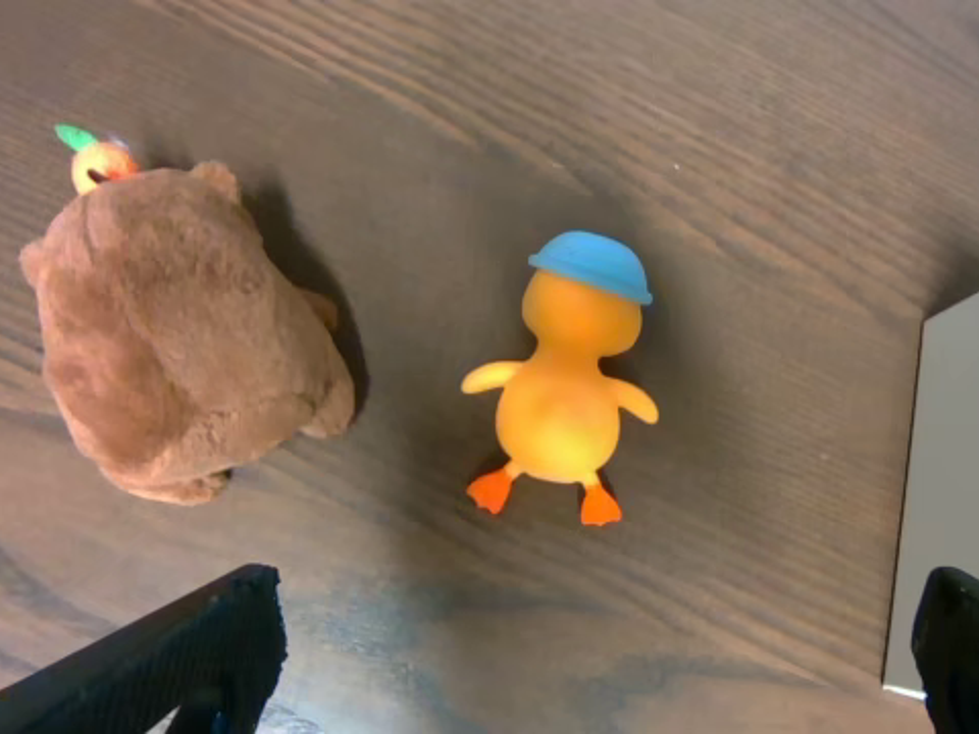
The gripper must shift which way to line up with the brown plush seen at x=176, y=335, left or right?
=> left
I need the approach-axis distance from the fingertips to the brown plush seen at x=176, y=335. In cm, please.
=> 10.6 cm
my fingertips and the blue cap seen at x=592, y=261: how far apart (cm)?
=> 18.5 cm
